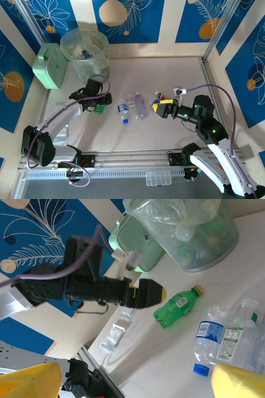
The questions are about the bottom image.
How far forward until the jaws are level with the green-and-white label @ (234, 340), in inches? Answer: About 7.8 inches
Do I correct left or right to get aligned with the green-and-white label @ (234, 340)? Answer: Right
